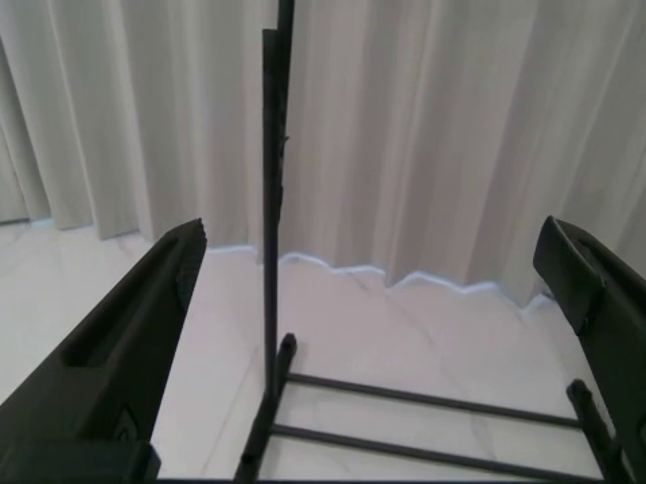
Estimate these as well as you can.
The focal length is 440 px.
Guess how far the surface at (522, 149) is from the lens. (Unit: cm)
Estimated at 117.7 centimetres.

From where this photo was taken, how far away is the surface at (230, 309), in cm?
The depth is 123.7 centimetres.

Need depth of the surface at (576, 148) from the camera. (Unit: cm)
Looks like 110.7 centimetres.

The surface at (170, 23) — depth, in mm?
The camera is 1193 millimetres from the surface at (170, 23).

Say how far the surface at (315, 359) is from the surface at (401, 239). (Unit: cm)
Approximately 46.6 centimetres.

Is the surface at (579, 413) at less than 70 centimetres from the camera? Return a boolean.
False

